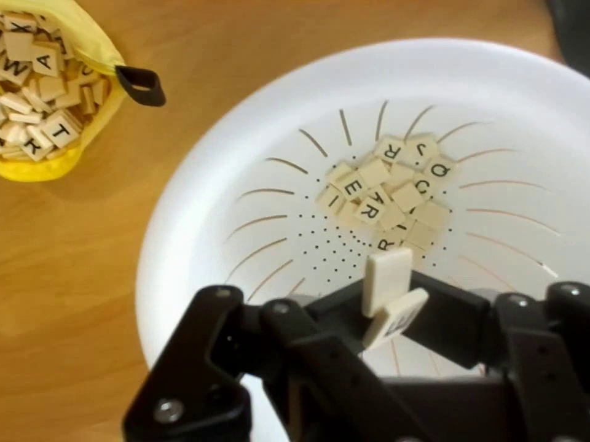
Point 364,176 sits 335 millimeters from the camera.
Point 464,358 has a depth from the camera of 94 millimeters.
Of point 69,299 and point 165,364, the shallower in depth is point 165,364.
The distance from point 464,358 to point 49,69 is 336 millimeters.
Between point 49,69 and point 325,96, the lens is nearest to point 325,96.
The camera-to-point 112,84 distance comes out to 321 millimeters.
